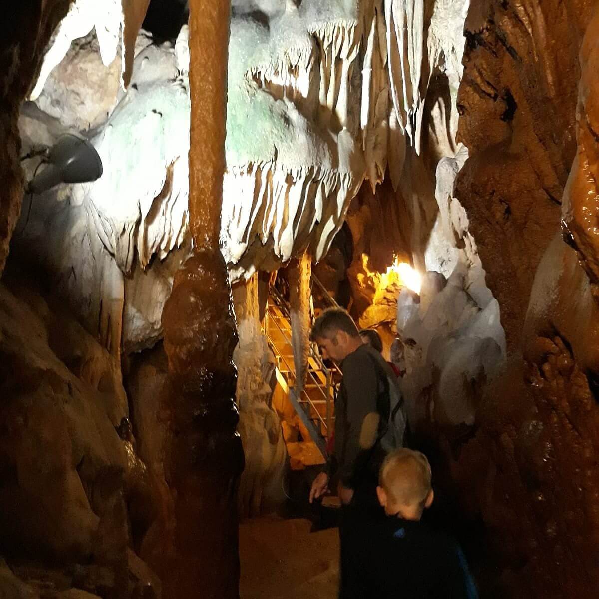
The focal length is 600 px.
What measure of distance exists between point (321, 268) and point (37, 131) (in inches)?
213

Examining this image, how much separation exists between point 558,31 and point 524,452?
4.53ft

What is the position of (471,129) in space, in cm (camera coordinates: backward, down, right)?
(-258, -73, 74)

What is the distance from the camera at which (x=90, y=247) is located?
3975mm

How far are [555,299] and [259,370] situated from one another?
368 cm

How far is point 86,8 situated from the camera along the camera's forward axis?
8.84 feet

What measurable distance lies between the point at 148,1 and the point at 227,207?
51.0 inches

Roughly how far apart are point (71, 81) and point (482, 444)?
10.8 ft

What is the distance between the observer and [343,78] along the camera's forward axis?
4.14 m

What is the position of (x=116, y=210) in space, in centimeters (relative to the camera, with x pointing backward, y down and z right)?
(-387, -57, -118)

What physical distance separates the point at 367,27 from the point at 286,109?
2.78 feet

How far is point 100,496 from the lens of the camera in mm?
2561

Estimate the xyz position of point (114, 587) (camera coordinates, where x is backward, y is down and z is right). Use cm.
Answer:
(-213, 102, -66)

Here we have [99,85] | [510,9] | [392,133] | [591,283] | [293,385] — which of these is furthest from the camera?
[293,385]

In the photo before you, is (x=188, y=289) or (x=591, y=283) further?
(x=188, y=289)

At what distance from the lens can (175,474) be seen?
1.73 meters

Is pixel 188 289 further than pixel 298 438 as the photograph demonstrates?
No

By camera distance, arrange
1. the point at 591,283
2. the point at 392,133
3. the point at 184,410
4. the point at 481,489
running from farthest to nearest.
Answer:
the point at 392,133 > the point at 481,489 > the point at 184,410 > the point at 591,283

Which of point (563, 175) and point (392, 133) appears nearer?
point (563, 175)

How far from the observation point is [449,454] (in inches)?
147

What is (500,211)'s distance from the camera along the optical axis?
94.7 inches

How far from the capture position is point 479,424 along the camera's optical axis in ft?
9.29

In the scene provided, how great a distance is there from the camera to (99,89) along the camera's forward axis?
392cm
